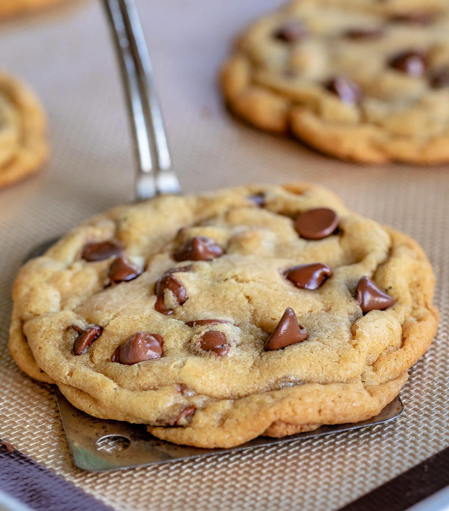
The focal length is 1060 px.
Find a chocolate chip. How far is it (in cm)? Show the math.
Position in the image: (139, 348)
Endpoints: (110, 359), (163, 340)
Apparent span = sqrt((163 - 110)**2 + (359 - 340)**2) = 56 px
Actual span ~ 1.3 cm
Distance = focal length * actual span / apparent span = 1060 * 1.3 / 56 = 24.6 cm
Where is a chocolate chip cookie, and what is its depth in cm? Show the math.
Position in the image: (227, 313)
Endpoints: (12, 322), (433, 306)
Apparent span = sqrt((433 - 12)**2 + (322 - 306)**2) = 421 px
Actual span ~ 10.1 cm
Distance = focal length * actual span / apparent span = 1060 * 10.1 / 421 = 25.4 cm
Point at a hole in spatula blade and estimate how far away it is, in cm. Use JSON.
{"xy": [112, 443], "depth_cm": 23.7}
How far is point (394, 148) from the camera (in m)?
0.336
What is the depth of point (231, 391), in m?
0.237
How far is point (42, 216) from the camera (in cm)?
32.9
